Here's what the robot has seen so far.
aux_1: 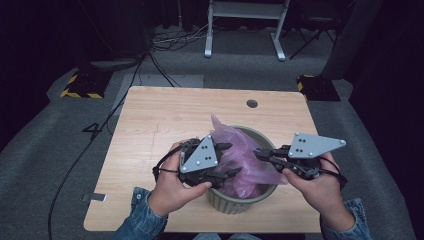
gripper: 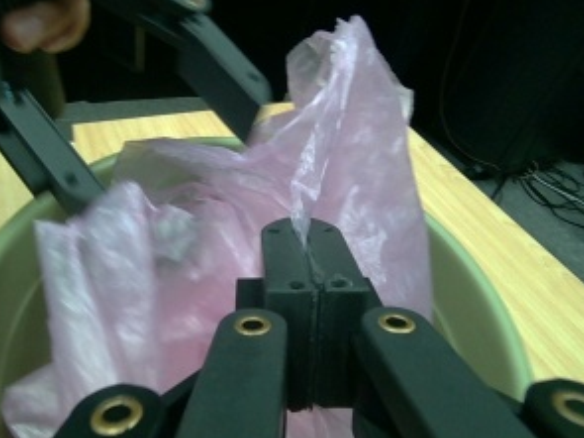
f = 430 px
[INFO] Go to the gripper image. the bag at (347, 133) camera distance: 16.0cm
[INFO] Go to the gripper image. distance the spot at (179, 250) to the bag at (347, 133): 7.4cm
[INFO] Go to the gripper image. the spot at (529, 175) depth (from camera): 191.0cm
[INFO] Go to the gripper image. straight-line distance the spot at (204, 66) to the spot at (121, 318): 9.8cm
